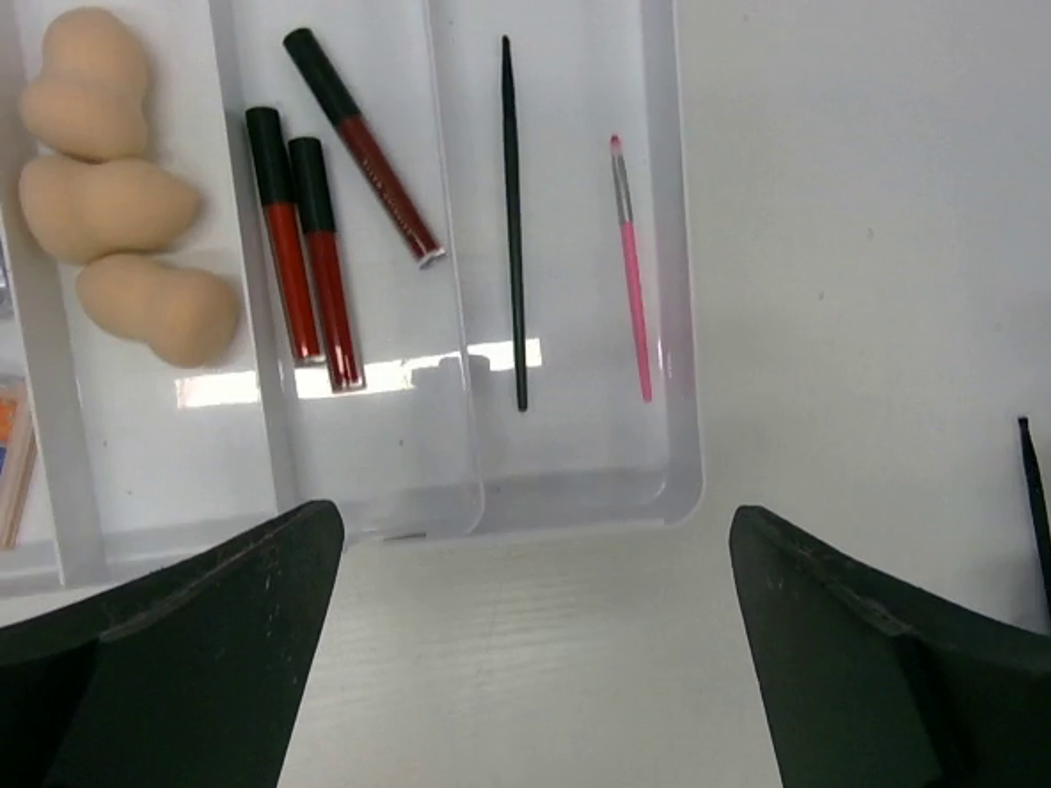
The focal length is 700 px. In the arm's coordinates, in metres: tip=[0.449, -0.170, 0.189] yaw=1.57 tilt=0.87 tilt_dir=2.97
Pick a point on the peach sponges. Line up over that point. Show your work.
Peach sponges: pixel (107, 196)
Spot straight below the gripper: (477, 463)
Offset right in the image ≈ -0.134 m
Offset up in the image ≈ 0.099 m
Image right, in the arm's axes = (cos(yaw), sin(yaw)) = (cos(1.57), sin(1.57)) = (0.001, 1.000)
Image up, in the arm's axes = (-sin(yaw), cos(yaw)) = (-1.000, 0.001)
Move = offset right · image right + offset up · image up = -0.134 · (0.001, 1.000) + 0.099 · (-1.000, 0.001) = (-0.099, -0.134) m
Goal = tip + move = (0.449, -0.170) + (-0.099, -0.134) = (0.350, -0.304) m
Distance to move = √((-0.099)² + (-0.134)²) = 0.167 m
Lined up already (within 0.02 m)? 0.167 ≥ 0.02, so no
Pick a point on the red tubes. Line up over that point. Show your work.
Red tubes: pixel (292, 247)
Spot straight below the gripper: (477, 463)
Offset right in the image ≈ -0.075 m
Offset up in the image ≈ 0.088 m
Image right, in the arm's axes = (cos(yaw), sin(yaw)) = (cos(1.57), sin(1.57)) = (0.001, 1.000)
Image up, in the arm's axes = (-sin(yaw), cos(yaw)) = (-1.000, 0.001)
Move = offset right · image right + offset up · image up = -0.075 · (0.001, 1.000) + 0.088 · (-1.000, 0.001) = (-0.088, -0.075) m
Goal = tip + move = (0.449, -0.170) + (-0.088, -0.075) = (0.361, -0.245) m
Distance to move = √((-0.088)² + (-0.075)²) = 0.116 m
Lined up already (within 0.02 m)? 0.116 ≥ 0.02, so no
